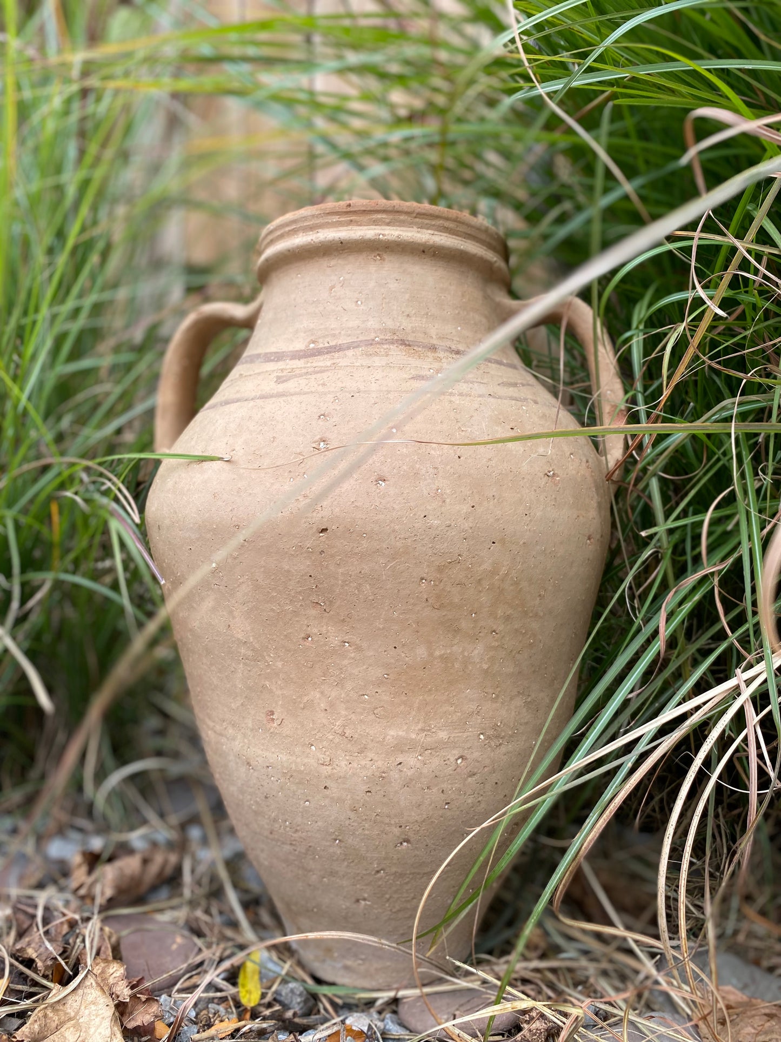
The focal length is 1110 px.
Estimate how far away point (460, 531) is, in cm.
56.0
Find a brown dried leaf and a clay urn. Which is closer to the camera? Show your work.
Brown dried leaf: pixel (122, 874), depth ≈ 72.3 cm
Clay urn: pixel (378, 575), depth ≈ 56.0 cm
Comparison: 56.0 < 72.3
Answer: clay urn
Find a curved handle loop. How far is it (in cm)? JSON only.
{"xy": [598, 368], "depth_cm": 60.5}
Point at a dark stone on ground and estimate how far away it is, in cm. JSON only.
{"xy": [153, 948], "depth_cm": 65.3}
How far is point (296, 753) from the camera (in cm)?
58.9
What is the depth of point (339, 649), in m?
0.57
